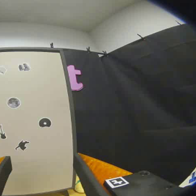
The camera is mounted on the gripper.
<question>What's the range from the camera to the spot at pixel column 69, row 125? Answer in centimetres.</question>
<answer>47.1 cm</answer>
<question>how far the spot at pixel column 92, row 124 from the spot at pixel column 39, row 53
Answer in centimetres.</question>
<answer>84.7 cm</answer>
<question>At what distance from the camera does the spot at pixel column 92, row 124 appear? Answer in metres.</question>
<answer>1.156 m</answer>
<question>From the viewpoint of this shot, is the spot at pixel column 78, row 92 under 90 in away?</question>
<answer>Yes</answer>
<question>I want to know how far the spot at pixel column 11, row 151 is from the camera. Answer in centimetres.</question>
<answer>32.8 cm</answer>
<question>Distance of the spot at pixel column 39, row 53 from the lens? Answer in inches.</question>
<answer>18.7 in</answer>
